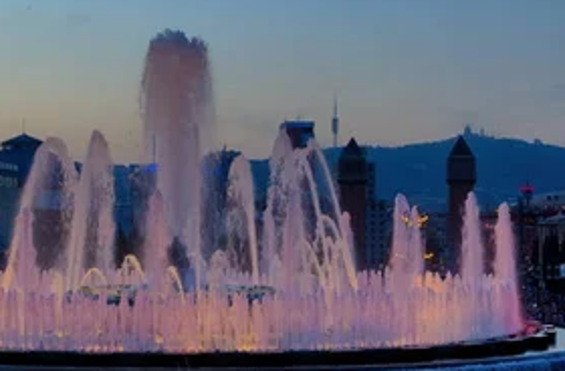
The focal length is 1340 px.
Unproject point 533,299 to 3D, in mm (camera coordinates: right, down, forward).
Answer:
(12152, 5543, 66113)

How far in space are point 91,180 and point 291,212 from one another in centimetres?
642

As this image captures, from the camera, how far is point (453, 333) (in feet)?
104

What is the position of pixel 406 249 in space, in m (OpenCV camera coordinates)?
(5.01, 2.58, 54.89)

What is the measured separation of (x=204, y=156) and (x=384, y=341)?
36.3ft

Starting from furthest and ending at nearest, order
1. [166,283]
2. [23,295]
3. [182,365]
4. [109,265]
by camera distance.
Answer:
[109,265] > [166,283] > [23,295] > [182,365]

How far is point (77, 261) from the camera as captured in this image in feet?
139

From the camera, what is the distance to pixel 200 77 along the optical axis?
39.7 metres

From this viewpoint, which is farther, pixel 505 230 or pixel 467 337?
pixel 505 230

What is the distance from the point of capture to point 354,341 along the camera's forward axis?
29769 millimetres

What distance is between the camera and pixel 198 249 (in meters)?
37.4

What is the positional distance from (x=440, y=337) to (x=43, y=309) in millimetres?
9188

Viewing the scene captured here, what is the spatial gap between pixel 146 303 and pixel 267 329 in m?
2.77

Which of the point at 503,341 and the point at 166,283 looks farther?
the point at 166,283

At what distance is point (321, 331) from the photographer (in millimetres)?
29639

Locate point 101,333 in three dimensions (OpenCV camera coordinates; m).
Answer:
(-3.88, 3.19, 28.60)

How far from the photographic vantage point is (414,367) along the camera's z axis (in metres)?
24.4

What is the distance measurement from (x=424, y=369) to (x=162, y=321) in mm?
6843

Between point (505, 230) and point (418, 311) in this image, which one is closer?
point (418, 311)

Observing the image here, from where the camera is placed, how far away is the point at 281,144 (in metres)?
47.1

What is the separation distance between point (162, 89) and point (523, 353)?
1584 cm

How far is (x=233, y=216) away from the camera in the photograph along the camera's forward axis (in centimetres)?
5552

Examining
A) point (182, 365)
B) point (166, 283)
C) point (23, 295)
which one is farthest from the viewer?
point (166, 283)
